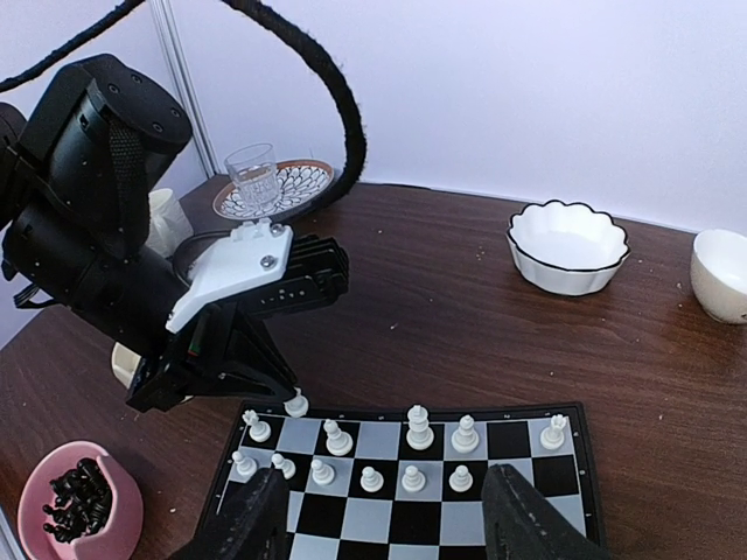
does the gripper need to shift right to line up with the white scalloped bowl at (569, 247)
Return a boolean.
True
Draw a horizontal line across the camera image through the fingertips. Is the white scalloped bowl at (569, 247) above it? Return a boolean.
True.
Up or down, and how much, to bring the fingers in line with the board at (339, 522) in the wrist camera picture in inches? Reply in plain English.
That's 6.1 inches down, gripper frame.
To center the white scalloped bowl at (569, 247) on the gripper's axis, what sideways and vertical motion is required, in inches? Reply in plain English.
Go 8.7 inches right and 2.2 inches down.
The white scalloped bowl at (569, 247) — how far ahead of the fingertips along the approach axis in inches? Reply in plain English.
About 13.8 inches along the axis.
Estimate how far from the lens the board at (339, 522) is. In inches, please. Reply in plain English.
Maybe 9.0 inches.
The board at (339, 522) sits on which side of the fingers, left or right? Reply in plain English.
I'd say left.
